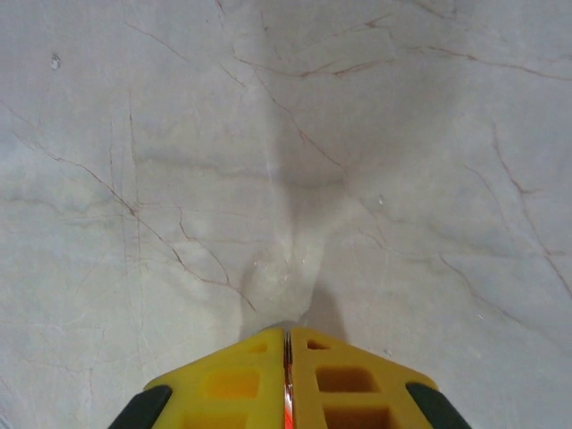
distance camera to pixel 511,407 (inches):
3.4
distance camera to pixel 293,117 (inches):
3.5
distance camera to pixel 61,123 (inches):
4.6
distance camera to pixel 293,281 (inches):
3.9
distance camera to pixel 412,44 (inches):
3.0
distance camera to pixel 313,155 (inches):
3.5
